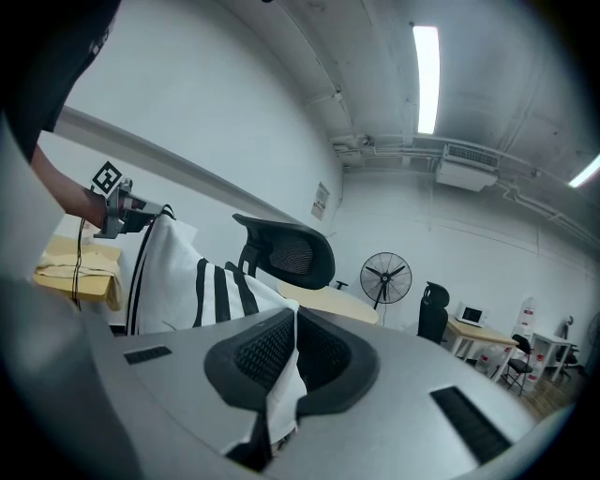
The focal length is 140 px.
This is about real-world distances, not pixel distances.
Point (x=394, y=194) and point (x=382, y=171) sit about 0.6 meters from each other.
Between point (x=337, y=209) and point (x=346, y=302), the one lying at greater depth is point (x=337, y=209).
Point (x=382, y=171) has a depth from the camera of 2.5 meters.
